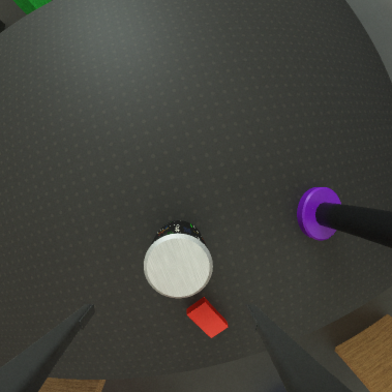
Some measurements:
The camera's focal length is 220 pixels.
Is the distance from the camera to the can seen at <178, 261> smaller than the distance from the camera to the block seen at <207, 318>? yes
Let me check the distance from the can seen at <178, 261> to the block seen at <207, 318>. 16.5 cm
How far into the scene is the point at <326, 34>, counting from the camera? 33.9 cm
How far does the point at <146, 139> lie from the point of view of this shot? 31.7 cm
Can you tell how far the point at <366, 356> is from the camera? 102.0 cm
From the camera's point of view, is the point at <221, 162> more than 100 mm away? yes
